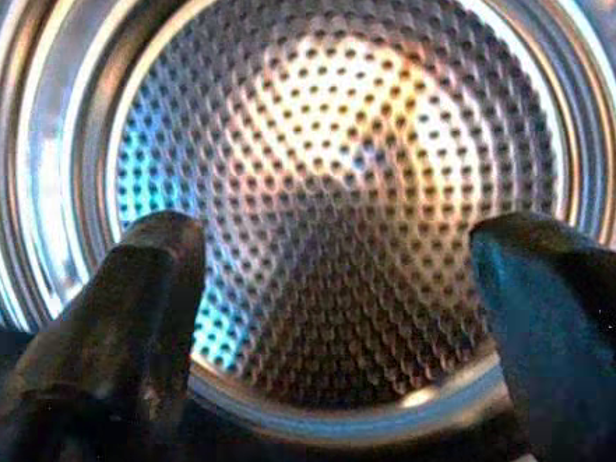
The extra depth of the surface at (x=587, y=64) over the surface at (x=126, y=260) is 28 cm.
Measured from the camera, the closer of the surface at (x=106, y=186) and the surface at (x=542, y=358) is the surface at (x=542, y=358).
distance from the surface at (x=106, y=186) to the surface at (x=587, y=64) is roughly 34 cm
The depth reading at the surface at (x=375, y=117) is 40 cm.
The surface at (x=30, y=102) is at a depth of 40 cm.
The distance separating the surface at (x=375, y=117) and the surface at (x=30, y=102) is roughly 25 cm.
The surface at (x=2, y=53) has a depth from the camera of 38 cm.
